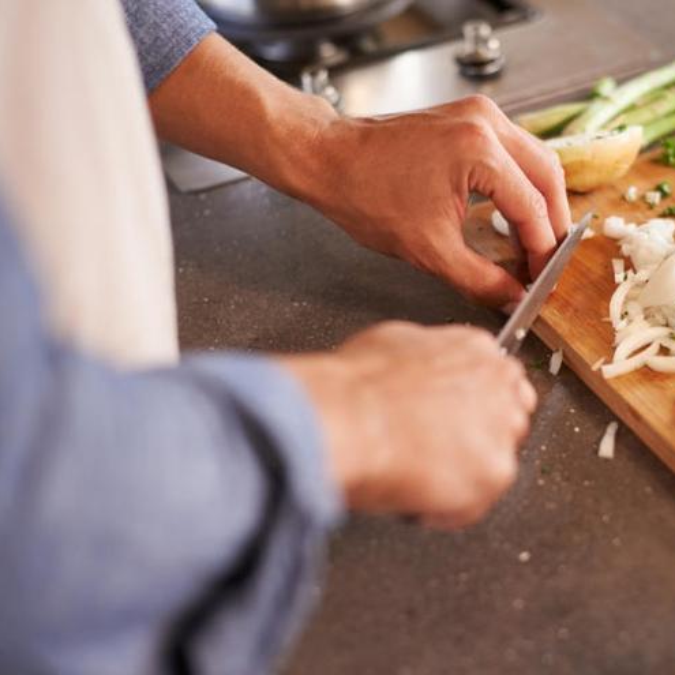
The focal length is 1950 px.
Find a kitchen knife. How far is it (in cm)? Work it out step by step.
Location: (540, 291)
Opposite edges: (502, 349), (589, 213)
Apparent size = √((589 - 502)² + (349 - 213)²) = 161 px
Physical size ≈ 8.9 cm
Depth = focal length · physical size / apparent size = 1950 · 8.9 / 161 = 107.8 cm
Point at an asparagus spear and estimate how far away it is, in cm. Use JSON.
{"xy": [637, 90], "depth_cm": 131.9}
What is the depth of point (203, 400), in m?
0.810
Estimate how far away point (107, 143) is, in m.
0.890
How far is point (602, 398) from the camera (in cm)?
106.3
